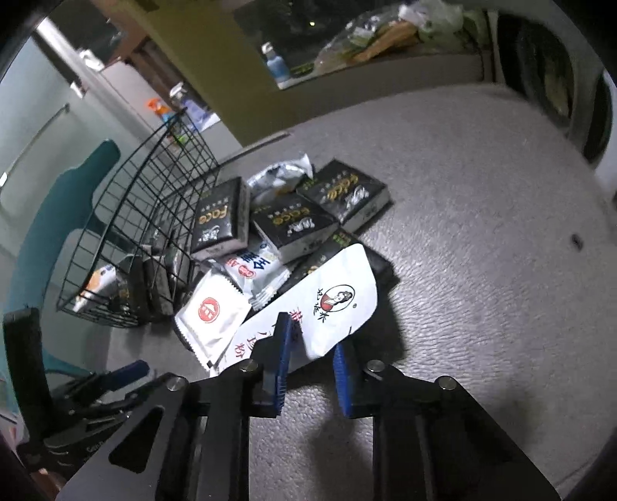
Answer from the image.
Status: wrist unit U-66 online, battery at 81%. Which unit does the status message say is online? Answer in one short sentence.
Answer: The status message says wrist unit U-66 is online.
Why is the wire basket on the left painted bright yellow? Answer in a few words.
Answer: It isn't yellow; it's black.
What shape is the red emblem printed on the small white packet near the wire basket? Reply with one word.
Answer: Round
Which is further off, pixel (326, 134) or pixel (408, 241)?
Answer: Pixel (326, 134)
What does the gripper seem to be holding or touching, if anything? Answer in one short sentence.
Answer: It seems to be holding a long white packet with a small portrait printed on it.
Which is the far one, the long white sachet @ (339, 305) or the blue-lettered white sachet @ (256, 270)?
Answer: The blue-lettered white sachet
I need to know: is the red seal @ (210, 312) over 40 centimetres from the camera? Answer yes or no.
Answer: No
Along the viewing direction, how far away is pixel (334, 270)?
Answer: Approx. 12.6 centimetres
